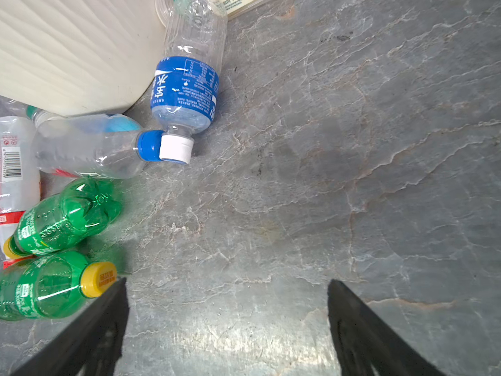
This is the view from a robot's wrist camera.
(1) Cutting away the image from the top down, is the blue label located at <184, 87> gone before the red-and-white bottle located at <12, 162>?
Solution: yes
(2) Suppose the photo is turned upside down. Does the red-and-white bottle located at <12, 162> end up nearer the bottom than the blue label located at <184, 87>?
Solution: no
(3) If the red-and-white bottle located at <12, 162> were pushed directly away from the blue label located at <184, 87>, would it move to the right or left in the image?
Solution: left
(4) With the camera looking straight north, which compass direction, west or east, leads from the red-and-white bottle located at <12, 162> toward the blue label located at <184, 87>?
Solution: east
